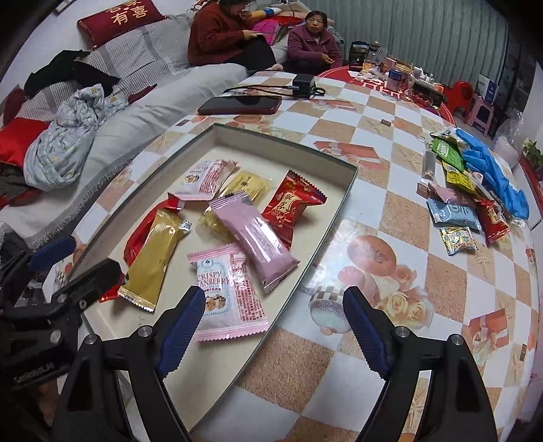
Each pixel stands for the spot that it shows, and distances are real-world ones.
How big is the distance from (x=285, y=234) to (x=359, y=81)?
37.81 inches

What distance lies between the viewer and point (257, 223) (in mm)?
176

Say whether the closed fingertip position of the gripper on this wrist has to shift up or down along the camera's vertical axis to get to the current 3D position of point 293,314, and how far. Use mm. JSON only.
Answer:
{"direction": "down", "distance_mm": 30}

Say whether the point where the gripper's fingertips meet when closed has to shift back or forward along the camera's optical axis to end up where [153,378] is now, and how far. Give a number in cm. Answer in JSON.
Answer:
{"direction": "back", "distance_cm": 8.1}

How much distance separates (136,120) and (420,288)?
3.552ft

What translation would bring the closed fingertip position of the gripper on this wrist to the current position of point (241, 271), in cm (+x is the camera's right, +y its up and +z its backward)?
(-2.6, 0.6, -3.1)

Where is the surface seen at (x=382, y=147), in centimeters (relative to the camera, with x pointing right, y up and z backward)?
(16.5, 12.9, -26.9)

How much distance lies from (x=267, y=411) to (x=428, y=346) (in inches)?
5.09

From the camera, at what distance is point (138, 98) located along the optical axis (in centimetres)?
79.7

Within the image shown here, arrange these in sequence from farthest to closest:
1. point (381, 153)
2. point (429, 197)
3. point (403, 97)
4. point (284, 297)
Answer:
point (403, 97) > point (381, 153) > point (429, 197) > point (284, 297)

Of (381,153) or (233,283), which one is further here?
(381,153)

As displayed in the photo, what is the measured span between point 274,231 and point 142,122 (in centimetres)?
93.8

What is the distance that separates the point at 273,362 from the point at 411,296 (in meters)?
0.136

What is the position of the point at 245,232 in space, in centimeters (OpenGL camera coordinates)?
(-2.3, 0.0, -17.0)

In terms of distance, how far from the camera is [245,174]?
0.735 ft

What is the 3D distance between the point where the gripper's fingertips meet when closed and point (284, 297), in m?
0.041

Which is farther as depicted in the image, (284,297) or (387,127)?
(387,127)

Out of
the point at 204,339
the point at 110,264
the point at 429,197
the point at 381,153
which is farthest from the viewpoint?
the point at 381,153

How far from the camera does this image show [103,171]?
0.622m

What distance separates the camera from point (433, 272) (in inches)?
6.56

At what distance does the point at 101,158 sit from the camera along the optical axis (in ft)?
1.972

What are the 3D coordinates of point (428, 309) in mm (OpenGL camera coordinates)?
(147, -73, -148)

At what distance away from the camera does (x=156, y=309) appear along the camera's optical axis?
16.0 centimetres

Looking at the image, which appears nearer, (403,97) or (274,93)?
(274,93)

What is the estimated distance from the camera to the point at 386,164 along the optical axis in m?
0.249

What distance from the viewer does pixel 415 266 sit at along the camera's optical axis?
172 mm

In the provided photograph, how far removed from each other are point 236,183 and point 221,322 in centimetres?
13.9
